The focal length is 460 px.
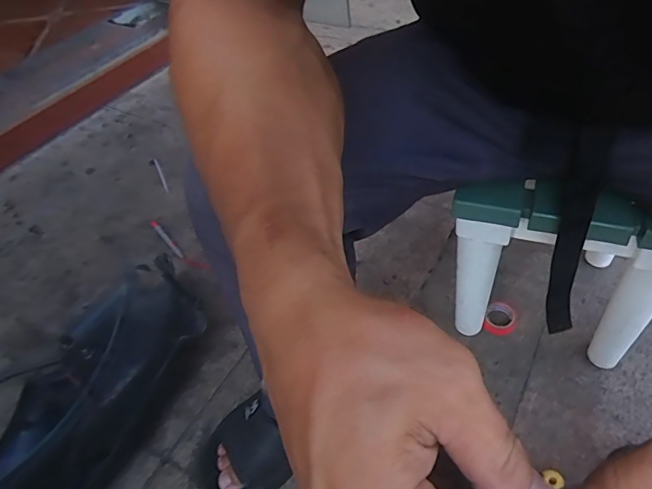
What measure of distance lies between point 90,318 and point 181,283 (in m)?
0.14

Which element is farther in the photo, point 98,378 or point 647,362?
point 98,378

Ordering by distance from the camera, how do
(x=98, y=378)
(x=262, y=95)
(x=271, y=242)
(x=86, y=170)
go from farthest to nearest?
(x=86, y=170)
(x=98, y=378)
(x=262, y=95)
(x=271, y=242)

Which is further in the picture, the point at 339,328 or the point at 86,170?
the point at 86,170

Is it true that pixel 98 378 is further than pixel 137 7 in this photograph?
No

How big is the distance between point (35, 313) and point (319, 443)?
832 millimetres

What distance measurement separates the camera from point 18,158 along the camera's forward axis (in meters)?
1.10

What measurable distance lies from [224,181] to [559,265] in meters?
0.41

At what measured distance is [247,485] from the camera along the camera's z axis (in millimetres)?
571

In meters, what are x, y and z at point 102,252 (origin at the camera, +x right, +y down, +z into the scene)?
(-0.410, 0.014, 0.909)

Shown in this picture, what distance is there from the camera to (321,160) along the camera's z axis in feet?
0.74

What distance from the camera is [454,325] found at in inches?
27.62

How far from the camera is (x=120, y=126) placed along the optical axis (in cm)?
116.8

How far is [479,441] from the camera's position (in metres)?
0.15

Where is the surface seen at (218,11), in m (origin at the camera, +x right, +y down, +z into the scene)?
(-0.054, -0.121, 0.244)

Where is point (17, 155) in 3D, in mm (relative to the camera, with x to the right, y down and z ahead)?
(-680, -199, 1108)

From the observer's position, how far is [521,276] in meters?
0.75

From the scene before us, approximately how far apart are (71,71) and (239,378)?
3.040 ft

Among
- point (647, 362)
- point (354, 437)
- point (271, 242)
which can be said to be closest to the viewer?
point (354, 437)

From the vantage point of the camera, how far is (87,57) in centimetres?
122.2

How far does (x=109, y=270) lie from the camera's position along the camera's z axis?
0.88m

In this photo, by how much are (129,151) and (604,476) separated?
3.749 feet

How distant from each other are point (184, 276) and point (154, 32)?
838mm
